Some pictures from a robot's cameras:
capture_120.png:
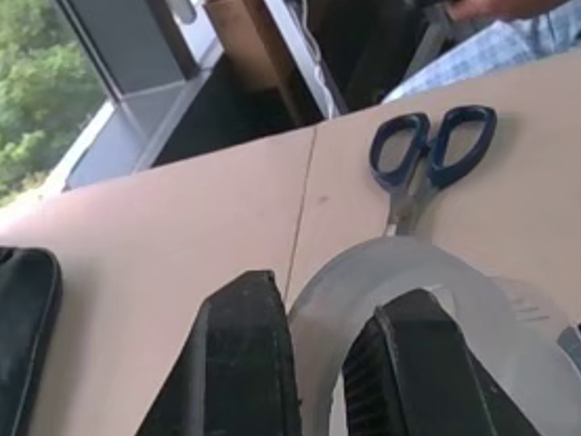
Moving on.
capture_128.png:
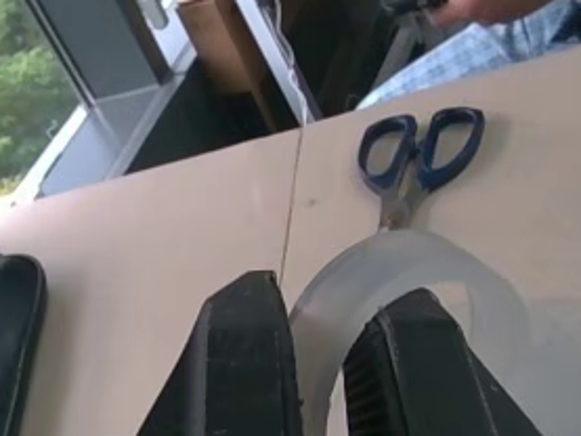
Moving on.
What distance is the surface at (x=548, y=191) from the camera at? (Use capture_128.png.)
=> Around 420 millimeters
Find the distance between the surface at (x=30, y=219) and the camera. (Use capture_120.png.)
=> Around 618 millimeters
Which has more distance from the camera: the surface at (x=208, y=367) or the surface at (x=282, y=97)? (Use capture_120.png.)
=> The surface at (x=282, y=97)
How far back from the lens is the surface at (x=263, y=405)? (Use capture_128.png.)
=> Around 70 millimeters
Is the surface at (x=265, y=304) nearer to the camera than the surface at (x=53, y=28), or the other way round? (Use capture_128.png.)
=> The surface at (x=265, y=304)
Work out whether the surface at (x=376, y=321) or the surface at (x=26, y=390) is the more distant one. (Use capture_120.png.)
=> The surface at (x=26, y=390)
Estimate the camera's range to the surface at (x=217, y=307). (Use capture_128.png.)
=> Around 84 millimeters
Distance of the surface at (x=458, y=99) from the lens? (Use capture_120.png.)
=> Around 520 millimeters
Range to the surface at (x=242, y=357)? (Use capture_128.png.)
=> Around 76 millimeters
